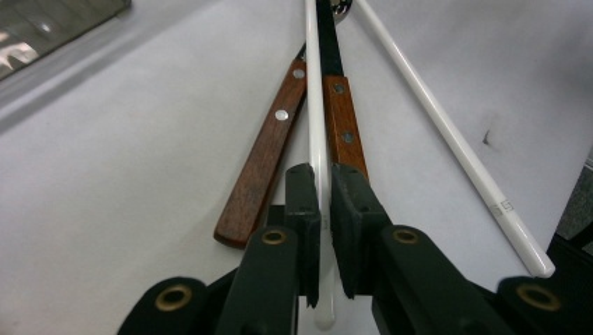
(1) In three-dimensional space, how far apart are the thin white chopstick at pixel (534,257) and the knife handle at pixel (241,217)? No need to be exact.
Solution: 5 inches
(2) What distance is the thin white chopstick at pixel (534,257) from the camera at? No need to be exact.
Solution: 5 inches
